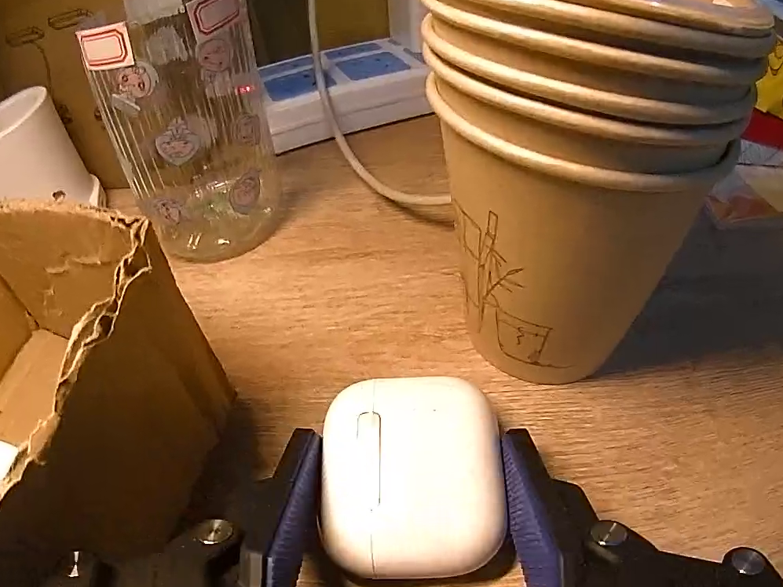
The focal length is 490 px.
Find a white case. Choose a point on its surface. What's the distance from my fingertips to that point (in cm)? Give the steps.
Where the fingertips would meet: pixel (412, 446), depth ≈ 12.9 cm
White case: pixel (415, 475), depth ≈ 10.3 cm
Forward = object depth − fingertip depth = 10.3 − 12.9 = -2.6 cm
Right of the fingertips ≈ 0.0 cm
Down from the fingertips ≈ 0.0 cm
Distance = √(forward² + right² + down²) = √((-2.6)² + 0.0² + 0.0²) = 2.6 cm
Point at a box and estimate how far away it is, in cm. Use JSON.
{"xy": [48, 350], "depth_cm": 14.9}
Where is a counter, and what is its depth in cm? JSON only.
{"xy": [731, 428], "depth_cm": 12.5}
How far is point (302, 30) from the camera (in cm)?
25.4
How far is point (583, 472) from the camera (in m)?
0.123
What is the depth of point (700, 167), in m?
0.076
